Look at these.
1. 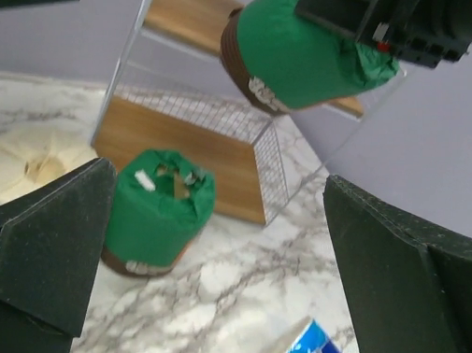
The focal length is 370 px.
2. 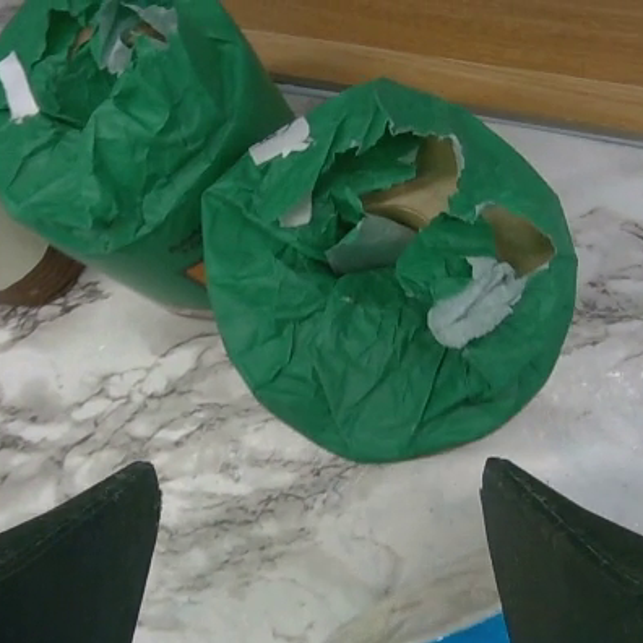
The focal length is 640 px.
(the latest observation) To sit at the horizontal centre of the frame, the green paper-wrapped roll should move right.
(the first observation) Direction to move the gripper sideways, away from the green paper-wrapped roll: right.
